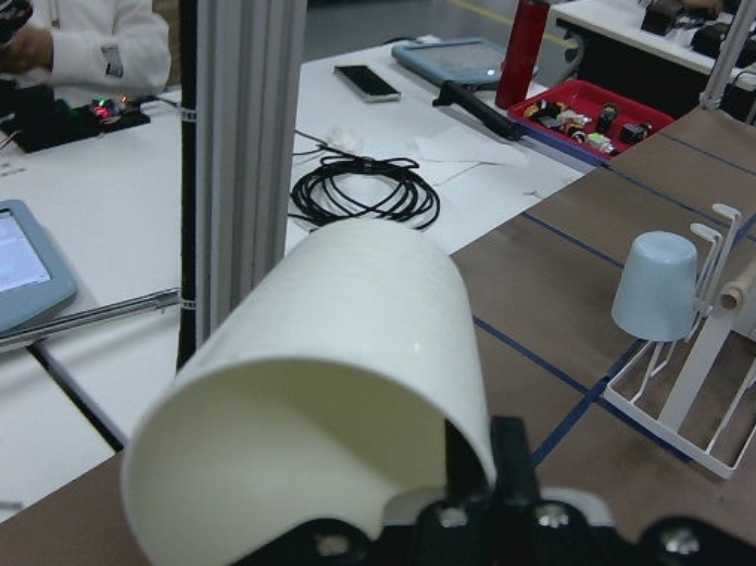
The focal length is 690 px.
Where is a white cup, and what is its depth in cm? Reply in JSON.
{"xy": [306, 416], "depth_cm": 18.6}
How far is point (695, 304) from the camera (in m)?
0.647
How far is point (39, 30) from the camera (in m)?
1.125
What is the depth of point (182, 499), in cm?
15.9
